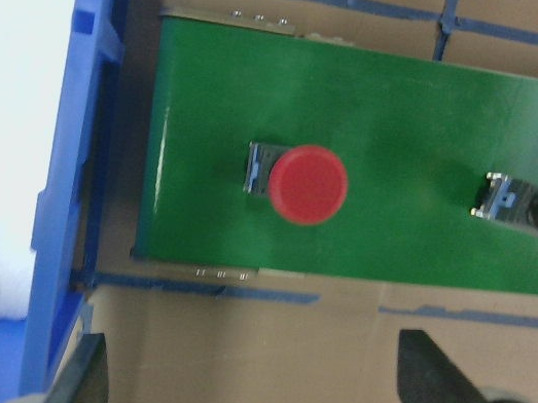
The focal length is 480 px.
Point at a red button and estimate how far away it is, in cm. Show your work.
Location: (308, 181)
Endpoints: (308, 145), (308, 224)
Size in pixels = 224 − 145 = 79 px
True size ≈ 4.5 cm
Distance from the camera = focal length × true size / size in pixels = 480 × 4.5 / 79 = 27.3 cm
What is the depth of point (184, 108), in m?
0.303
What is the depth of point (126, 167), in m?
0.372
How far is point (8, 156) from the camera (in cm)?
33.5
